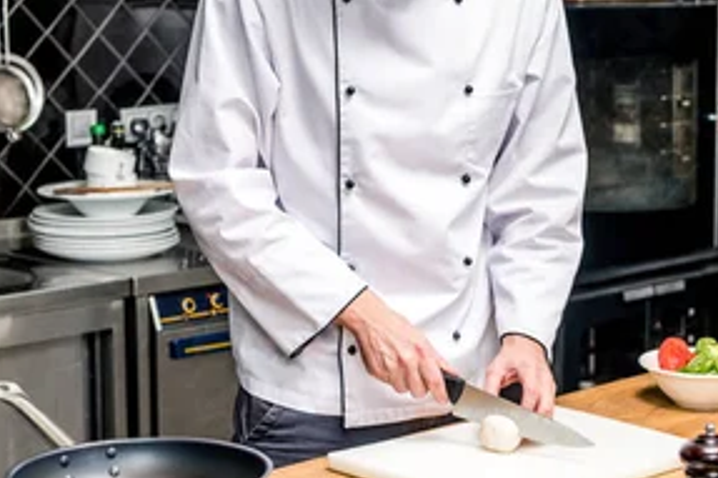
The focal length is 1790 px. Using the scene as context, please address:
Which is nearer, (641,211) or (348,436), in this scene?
(348,436)

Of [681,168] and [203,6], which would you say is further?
[681,168]

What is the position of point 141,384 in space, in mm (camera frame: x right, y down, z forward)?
(-450, 301, 3756)

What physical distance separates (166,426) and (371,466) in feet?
5.29

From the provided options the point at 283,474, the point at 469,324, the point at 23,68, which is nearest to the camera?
the point at 283,474

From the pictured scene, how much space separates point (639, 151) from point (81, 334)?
1.67 m

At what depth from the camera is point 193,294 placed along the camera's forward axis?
3.84 metres

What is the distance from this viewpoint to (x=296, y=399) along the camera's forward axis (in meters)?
2.66

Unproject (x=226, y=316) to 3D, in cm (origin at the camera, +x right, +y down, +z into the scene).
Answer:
(-28, 17, 385)

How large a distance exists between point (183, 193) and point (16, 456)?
3.96 feet

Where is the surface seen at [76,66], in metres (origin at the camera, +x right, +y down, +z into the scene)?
(-0.67, -0.41, 4.31)

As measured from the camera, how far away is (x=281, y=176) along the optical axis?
2.67 m

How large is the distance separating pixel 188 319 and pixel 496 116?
129 centimetres

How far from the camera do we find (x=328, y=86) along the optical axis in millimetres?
2640

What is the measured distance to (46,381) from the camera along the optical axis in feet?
12.0

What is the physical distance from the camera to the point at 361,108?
2.64m

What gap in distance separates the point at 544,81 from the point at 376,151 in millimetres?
327

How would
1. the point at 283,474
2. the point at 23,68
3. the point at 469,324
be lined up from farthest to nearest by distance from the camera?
the point at 23,68
the point at 469,324
the point at 283,474

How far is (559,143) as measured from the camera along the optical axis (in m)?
2.80

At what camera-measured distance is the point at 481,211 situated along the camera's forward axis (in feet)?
9.05

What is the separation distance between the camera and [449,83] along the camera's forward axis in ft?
8.78

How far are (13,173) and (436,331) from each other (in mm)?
1817

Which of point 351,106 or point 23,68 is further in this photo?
point 23,68
